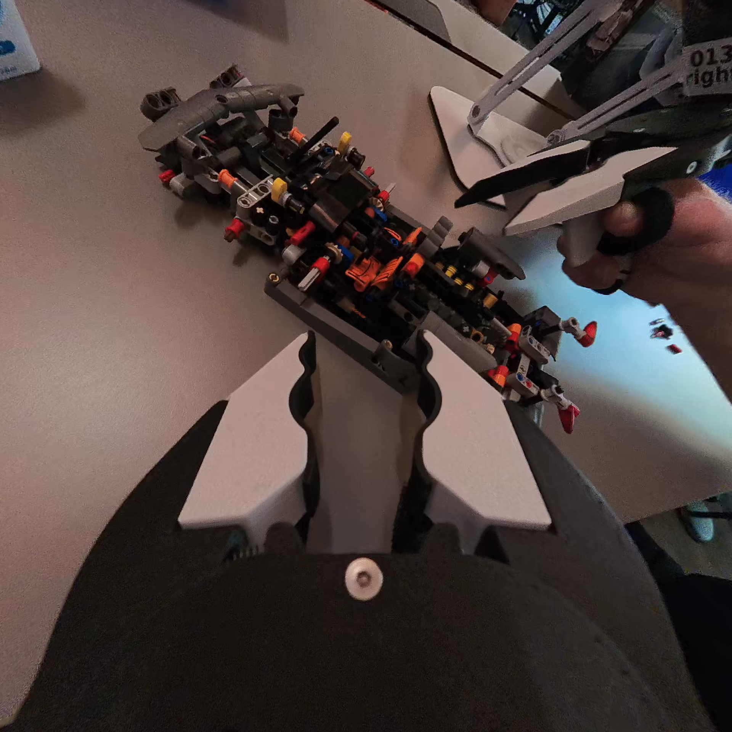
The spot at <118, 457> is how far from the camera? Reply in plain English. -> Looks like 0.123 meters.
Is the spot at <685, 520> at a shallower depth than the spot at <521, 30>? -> yes
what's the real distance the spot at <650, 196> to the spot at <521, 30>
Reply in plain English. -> The distance is about 4.904 meters.
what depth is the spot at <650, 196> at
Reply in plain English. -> 0.192 meters from the camera.
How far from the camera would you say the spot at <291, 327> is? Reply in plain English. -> Estimated at 0.175 meters.
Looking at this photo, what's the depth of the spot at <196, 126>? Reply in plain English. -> 0.154 meters, roughly.
